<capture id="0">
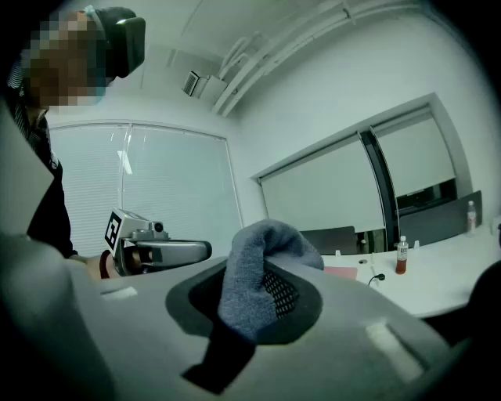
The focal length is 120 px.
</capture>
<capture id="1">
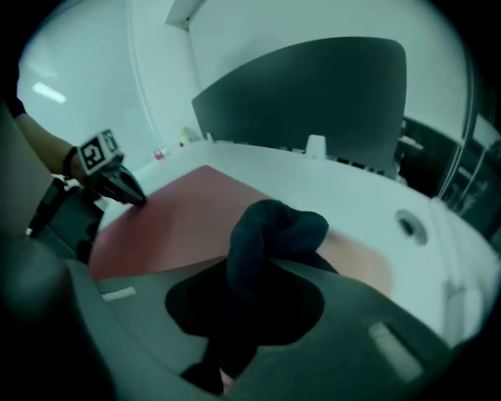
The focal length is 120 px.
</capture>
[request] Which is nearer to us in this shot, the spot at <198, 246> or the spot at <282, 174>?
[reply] The spot at <198, 246>.
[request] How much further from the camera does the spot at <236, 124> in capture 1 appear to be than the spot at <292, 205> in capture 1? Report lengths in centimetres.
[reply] About 21.9 cm.
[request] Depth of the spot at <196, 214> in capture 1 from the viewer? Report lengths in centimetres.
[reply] About 18.4 cm.
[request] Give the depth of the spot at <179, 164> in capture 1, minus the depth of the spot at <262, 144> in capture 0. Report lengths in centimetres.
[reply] -94.4 cm.
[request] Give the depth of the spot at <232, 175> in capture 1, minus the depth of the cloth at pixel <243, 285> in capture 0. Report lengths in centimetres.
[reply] 19.6 cm.
